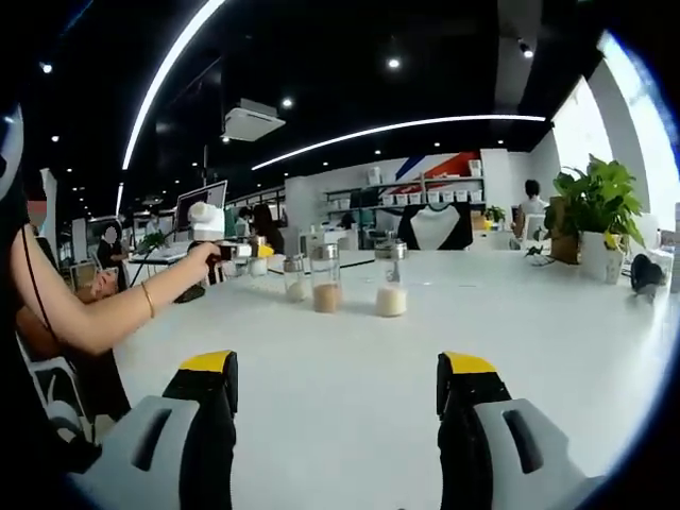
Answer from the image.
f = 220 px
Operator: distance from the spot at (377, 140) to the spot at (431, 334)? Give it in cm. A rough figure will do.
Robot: 530
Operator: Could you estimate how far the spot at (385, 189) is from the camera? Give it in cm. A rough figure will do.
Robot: 523
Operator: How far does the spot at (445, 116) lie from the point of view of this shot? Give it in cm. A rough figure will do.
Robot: 302
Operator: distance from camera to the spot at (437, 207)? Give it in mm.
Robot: 1179
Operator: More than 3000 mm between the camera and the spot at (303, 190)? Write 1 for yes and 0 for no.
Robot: 1
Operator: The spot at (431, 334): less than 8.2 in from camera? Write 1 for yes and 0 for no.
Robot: 0
